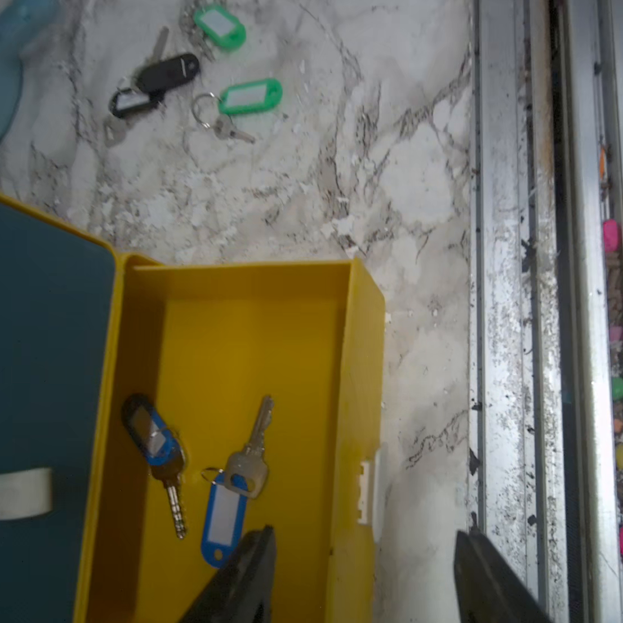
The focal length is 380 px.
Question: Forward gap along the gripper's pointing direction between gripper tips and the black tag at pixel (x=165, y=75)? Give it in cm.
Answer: 25.9 cm in the pointing direction.

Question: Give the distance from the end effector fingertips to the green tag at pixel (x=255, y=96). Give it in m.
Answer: It measures 0.263 m.

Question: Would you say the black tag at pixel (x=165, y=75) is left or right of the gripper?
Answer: From what I can see, left.

